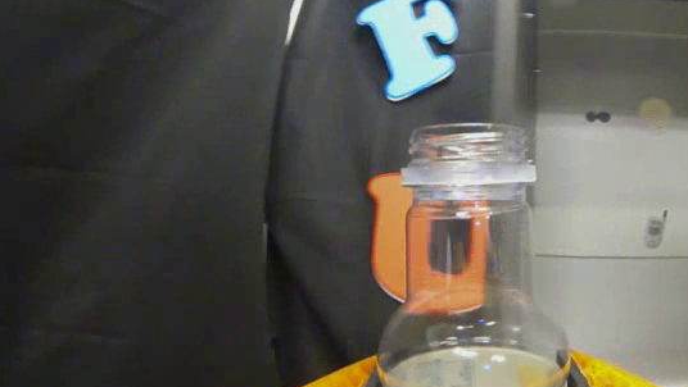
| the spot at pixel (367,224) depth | 77.5 cm |
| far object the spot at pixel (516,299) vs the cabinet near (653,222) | the cabinet near (653,222) |
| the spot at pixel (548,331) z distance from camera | 10.4 cm |
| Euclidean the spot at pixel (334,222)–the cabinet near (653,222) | 57.7 cm |
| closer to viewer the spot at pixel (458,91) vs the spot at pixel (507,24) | the spot at pixel (507,24) |
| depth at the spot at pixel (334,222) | 81.5 cm |
